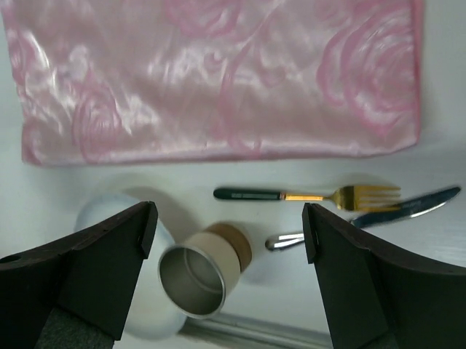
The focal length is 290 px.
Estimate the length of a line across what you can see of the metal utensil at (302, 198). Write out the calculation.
True size ≈ 18.3 cm
Edges: (218, 198), (396, 198)
Apparent size = 396 - 218 = 178 px
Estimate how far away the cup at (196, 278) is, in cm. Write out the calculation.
True size ≈ 10.0 cm
Edges: (167, 295), (250, 248)
Apparent size = √((250 - 167)² + (295 - 248)²) = 95 px
Distance from the camera = focal length × true size / apparent size = 290 × 10.0 / 95 = 30.5 cm
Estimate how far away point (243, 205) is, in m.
0.33
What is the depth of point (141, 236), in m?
0.14
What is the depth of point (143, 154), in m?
0.36
